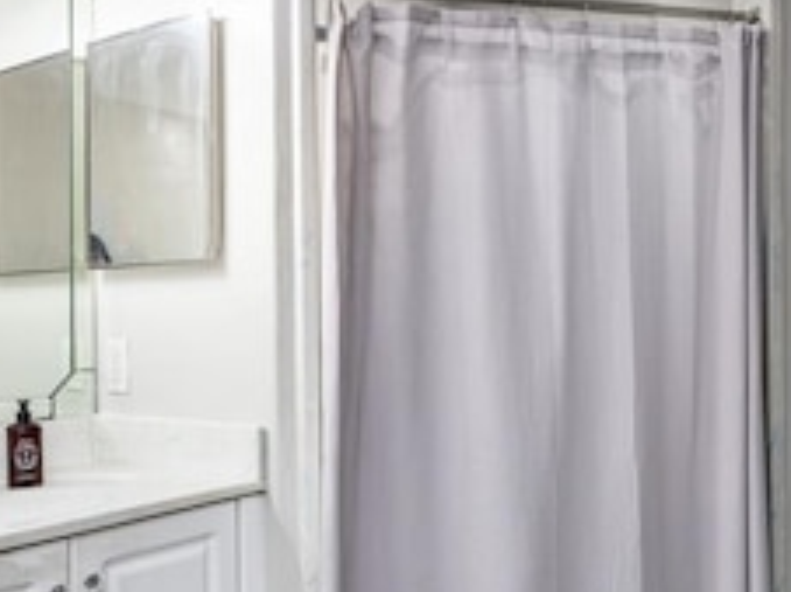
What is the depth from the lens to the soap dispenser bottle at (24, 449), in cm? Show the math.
Edges: (24, 398), (24, 489)
True span across the view ~ 18.5 cm
Span in the image = 489 - 398 = 91 px
Focal length ~ 860 px
Depth = focal length * true span / span in the image = 860 * 18.5 / 91 = 174.8 cm
